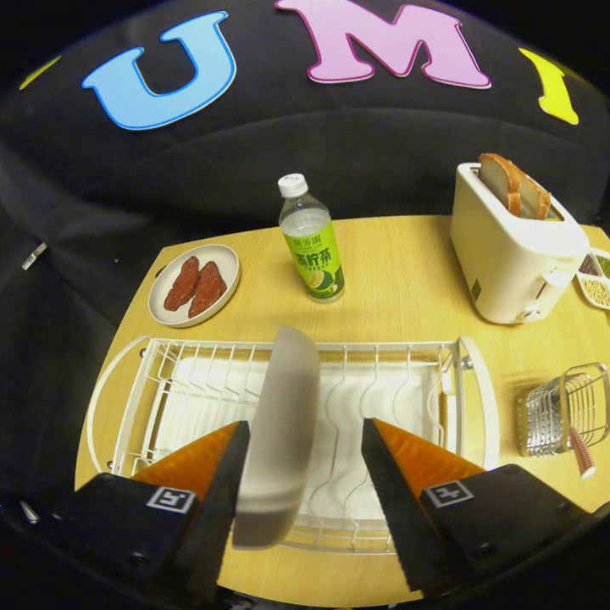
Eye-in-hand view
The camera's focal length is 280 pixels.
Q: If the bottle located at column 304, row 213 were pulled directly toward the toaster, would it move to the right or left in the image?
a: left b: right
A: b
Q: If a zoomed-in crop is centered on the bottle located at column 304, row 213 and I want it on the toaster instead, which way do I slide the crop, right or left?
a: right b: left
A: a
